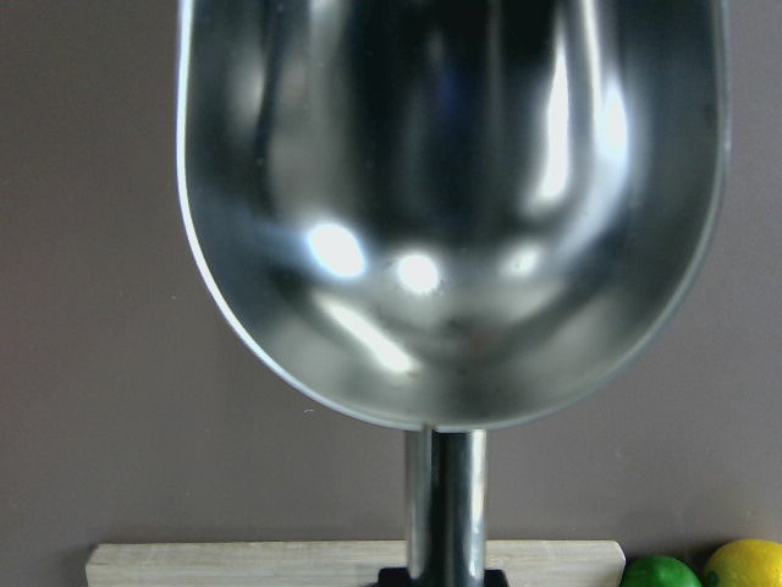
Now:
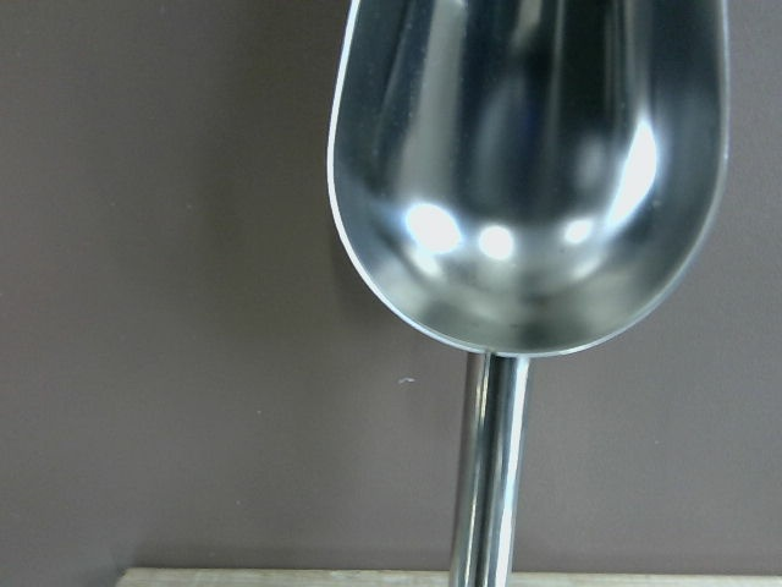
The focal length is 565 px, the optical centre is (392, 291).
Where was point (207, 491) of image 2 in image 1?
[165, 486]
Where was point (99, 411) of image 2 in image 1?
[93, 429]
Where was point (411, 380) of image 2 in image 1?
[309, 412]
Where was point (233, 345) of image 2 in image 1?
[193, 387]
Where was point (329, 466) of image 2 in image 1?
[252, 468]
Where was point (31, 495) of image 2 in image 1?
[31, 490]
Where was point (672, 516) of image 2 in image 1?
hidden
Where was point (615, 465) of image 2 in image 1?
hidden
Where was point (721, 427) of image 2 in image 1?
[497, 443]
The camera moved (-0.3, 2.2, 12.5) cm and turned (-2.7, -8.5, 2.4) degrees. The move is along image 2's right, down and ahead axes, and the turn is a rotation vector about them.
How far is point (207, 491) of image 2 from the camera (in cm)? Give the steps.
In image 1: (165, 486)
Lens distortion: small
With the camera's turn undone = (165, 486) rotated by (2.7, 8.5, -2.4) degrees = (267, 456)
Shift in x = 267 - 207 = 60 px
Pixels from centre = 267 - 392 = -125 px
Depth = (focal length · move right - pixels from centre · move ahead) / shift = (565 · (-0.3) - (-125) · 12.5) / 60 = (-169.5 - (-1562.5)) / 60 = 1393 / 60 = 23.2 cm
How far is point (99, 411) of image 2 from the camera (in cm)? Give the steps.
In image 1: (93, 429)
Lens distortion: small
With the camera's turn undone = (93, 429) rotated by (2.7, 8.5, -2.4) degrees = (200, 403)
Shift in x = 200 - 99 = 101 px
Pixels from centre = 200 - 392 = -192 px
Depth = (focal length · move right - pixels from centre · move ahead) / shift = (565 · (-0.3) - (-192) · 12.5) / 101 = (-169.5 - (-2400)) / 101 = 2230.5 / 101 = 22.1 cm
